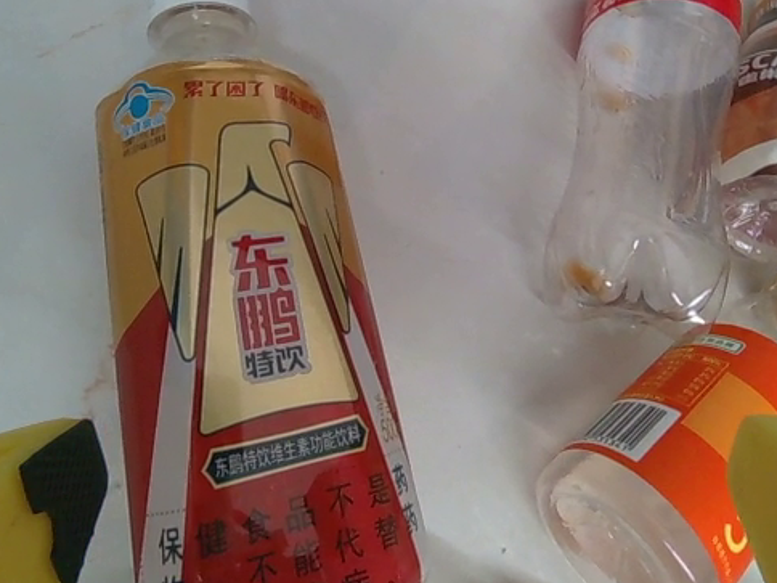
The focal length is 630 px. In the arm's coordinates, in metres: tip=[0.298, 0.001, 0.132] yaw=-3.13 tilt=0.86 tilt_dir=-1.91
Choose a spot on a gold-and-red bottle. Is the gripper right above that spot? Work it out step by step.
Gold-and-red bottle: at (251, 362)
Going straight down, the gripper lands at: (329, 446)
Offset right in the image ~ -0.019 m
Offset up in the image ~ 0.018 m
Image right, in the arm's axes = (cos(yaw), sin(yaw)) = (cos(-3.13), sin(-3.13)) = (-1.000, -0.012)
Image up, in the arm's axes = (-sin(yaw), cos(yaw)) = (0.012, -1.000)
Move = offset right * image right + offset up * image up = -0.019 * (-1.000, -0.012) + 0.018 * (0.012, -1.000) = (0.019, -0.018) m
Target = tip + move = (0.298, 0.001) + (0.019, -0.018) = (0.317, -0.017) m
Distance to move = sqrt(0.019**2 + (-0.018)**2) = 0.026 m
Lined up (within 0.02 m)? 0.026 >= 0.02, so no
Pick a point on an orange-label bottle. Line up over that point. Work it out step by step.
Orange-label bottle: at (692, 447)
Going straight down, the gripper lands at: (329, 446)
Offset right in the image ~ 0.108 m
Offset up in the image ~ -0.002 m
Image right, in the arm's axes = (cos(yaw), sin(yaw)) = (cos(-3.13), sin(-3.13)) = (-1.000, -0.012)
Image up, in the arm's axes = (-sin(yaw), cos(yaw)) = (0.012, -1.000)
Move = offset right * image right + offset up * image up = 0.108 * (-1.000, -0.012) + (-0.002) * (0.012, -1.000) = (-0.108, 0.001) m
Target = tip + move = (0.298, 0.001) + (-0.108, 0.001) = (0.190, 0.002) m
Distance to move = sqrt((-0.108)**2 + 0.001**2) = 0.108 m
Lined up before the move (within 0.02 m)? 0.108 >= 0.02, so no
